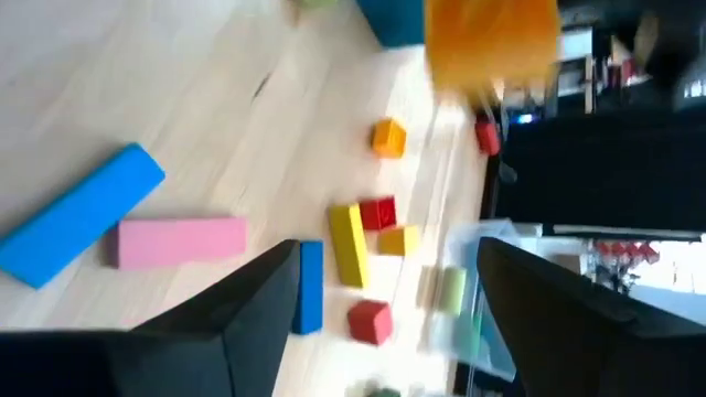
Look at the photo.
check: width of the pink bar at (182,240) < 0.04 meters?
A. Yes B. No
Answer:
A
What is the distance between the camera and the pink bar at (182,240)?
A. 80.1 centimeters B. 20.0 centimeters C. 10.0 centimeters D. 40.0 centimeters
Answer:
B
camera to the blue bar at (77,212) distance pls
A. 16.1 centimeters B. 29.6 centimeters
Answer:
A
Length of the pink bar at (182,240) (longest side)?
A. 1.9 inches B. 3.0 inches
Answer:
B
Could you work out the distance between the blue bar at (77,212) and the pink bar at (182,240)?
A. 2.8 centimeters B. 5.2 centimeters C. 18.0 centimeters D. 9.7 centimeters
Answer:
B
